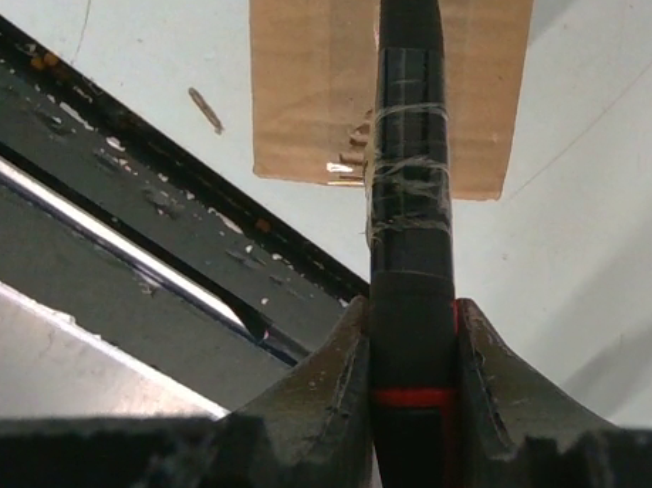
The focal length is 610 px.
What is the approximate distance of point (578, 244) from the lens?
0.38 meters

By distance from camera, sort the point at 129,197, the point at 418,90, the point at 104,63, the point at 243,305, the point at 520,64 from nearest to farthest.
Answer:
the point at 418,90 < the point at 520,64 < the point at 104,63 < the point at 129,197 < the point at 243,305

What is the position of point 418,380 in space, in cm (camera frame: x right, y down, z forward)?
(1.7, 2.4, 10.8)

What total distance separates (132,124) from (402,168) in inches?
10.49

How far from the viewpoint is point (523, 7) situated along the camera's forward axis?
202 mm

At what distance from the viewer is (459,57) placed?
21.1 centimetres

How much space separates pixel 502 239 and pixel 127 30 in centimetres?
24.5

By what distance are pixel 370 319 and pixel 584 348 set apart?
359 mm

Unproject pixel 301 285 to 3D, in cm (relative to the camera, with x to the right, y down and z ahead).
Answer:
(-1.4, 2.7, 40.0)

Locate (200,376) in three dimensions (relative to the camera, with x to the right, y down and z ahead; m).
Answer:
(-0.082, 0.089, 0.430)

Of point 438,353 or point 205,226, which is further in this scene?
point 205,226

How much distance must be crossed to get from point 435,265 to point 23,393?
0.40 m

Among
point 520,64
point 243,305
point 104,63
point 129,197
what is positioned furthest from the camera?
point 243,305

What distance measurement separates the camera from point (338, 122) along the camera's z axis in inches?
8.74

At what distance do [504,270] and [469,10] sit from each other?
0.23m

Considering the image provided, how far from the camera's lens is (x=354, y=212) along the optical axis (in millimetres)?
376

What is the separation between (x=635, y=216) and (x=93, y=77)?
1.089 feet

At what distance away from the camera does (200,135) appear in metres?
0.36

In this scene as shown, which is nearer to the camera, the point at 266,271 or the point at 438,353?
the point at 438,353

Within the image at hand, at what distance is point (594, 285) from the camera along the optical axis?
39.8 centimetres

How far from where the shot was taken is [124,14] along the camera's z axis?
0.33 meters

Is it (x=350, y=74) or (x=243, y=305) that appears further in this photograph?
(x=243, y=305)

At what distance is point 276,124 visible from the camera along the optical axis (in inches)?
8.90
